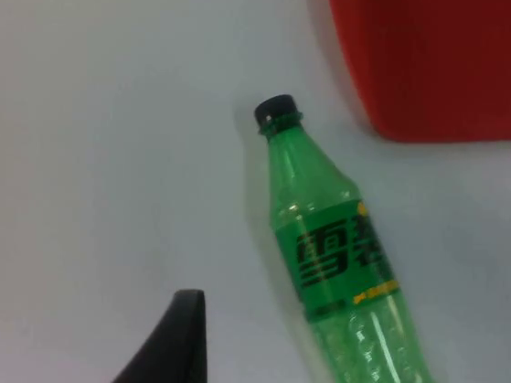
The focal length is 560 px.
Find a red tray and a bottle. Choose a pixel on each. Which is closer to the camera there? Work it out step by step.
Red tray: pixel (422, 10), depth ≈ 46.8 cm
Bottle: pixel (347, 286), depth ≈ 32.6 cm
Comparison: 32.6 < 46.8
Closer to the camera: bottle
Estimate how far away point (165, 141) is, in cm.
39.9
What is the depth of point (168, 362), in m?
0.09
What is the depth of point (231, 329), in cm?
36.3
